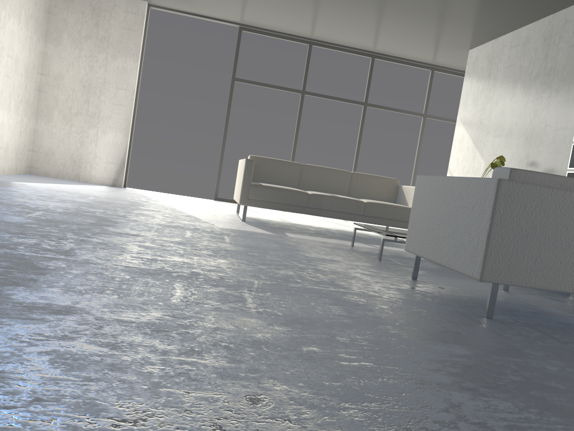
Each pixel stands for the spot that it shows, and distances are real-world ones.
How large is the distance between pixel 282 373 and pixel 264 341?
0.70ft

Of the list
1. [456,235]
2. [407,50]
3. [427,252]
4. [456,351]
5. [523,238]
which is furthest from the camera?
[407,50]

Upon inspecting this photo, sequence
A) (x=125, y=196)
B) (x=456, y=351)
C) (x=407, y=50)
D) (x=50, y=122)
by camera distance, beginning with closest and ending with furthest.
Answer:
(x=456, y=351) < (x=125, y=196) < (x=50, y=122) < (x=407, y=50)

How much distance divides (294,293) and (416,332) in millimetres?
527

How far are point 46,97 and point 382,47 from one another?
181 inches

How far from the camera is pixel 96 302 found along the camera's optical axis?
58.8 inches

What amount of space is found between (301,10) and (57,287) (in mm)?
5283

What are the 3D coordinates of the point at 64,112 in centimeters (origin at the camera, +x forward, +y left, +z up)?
(655, 294, 136)

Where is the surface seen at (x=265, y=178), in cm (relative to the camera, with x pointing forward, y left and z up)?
(530, 22, 39)

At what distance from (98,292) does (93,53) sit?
5.82m

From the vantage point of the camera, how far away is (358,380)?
3.93 feet

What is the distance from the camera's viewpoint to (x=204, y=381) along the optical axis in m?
1.06

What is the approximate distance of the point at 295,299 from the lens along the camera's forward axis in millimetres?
1914

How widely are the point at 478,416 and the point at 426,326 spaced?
0.72 m

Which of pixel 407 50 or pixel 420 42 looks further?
pixel 407 50

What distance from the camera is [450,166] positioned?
6571mm

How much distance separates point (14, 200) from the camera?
3.62 meters

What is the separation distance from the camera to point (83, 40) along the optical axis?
6.51 meters

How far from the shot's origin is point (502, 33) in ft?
18.9

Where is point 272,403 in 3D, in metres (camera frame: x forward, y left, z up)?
(1.00, 0.03, -0.38)

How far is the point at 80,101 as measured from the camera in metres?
6.57

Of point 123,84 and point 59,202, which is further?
point 123,84

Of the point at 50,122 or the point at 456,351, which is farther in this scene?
the point at 50,122
